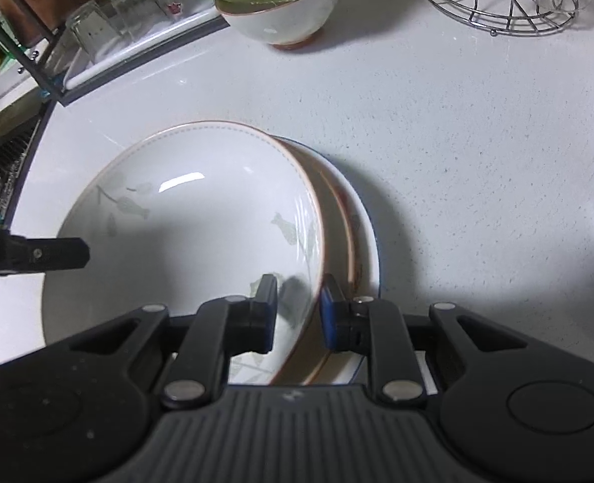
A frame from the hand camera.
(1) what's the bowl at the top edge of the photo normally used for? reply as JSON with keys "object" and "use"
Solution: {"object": "bowl", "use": "holding or serving food"}
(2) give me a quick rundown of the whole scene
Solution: A black gripper is reaching down at a stack of dishes on a pale speckled countertop, with a white leaf-patterned dish on top. Behind the stack there's part of a white bowl and a round wire item at the top edge. Some clear glassware and a dark metal frame are visible in the upper left.
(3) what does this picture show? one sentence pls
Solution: A black robot gripper is positioned at a stack of dishes on a light countertop, with a bowl and a wire item partly visible behind.
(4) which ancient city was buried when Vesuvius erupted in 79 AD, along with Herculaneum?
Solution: Pompeii
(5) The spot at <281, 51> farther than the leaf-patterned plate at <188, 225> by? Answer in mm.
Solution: 104 mm
